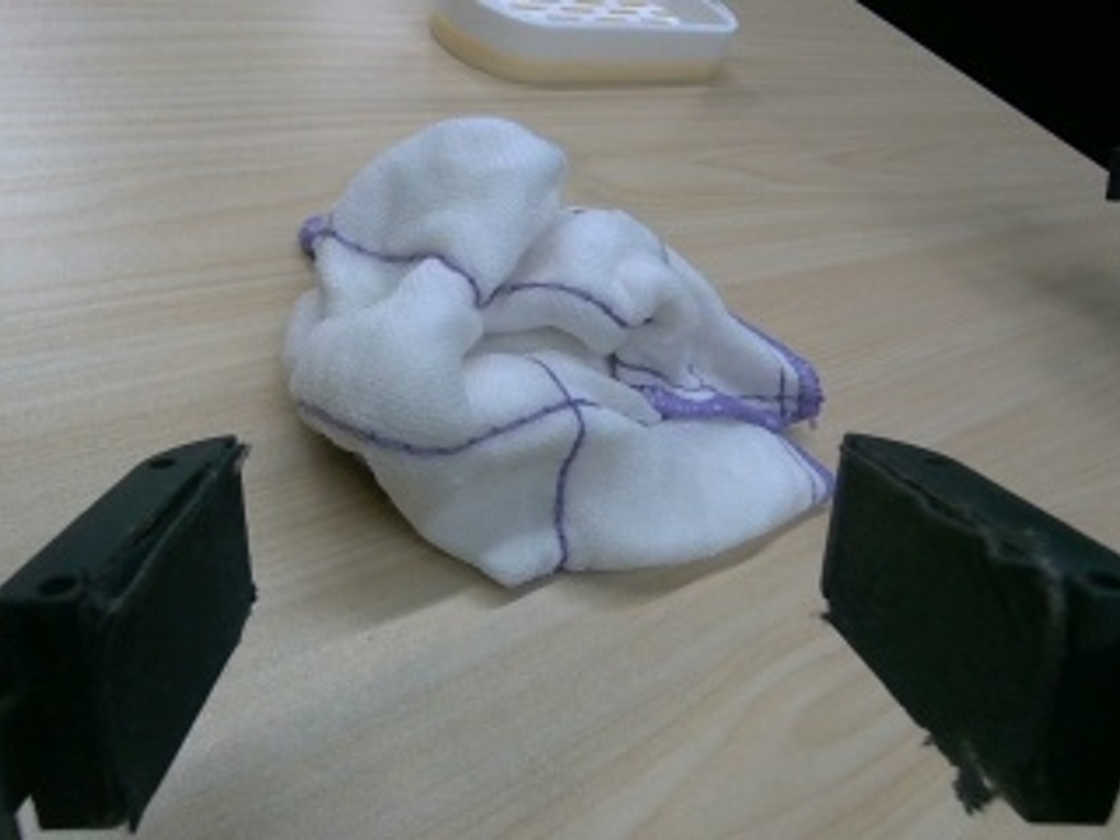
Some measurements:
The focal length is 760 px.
> More than 7 inches wide: is that true of the crumpled white cloth? Answer yes or no.
no
> How much distance separates the camera from the crumpled white cloth?
6.5 inches
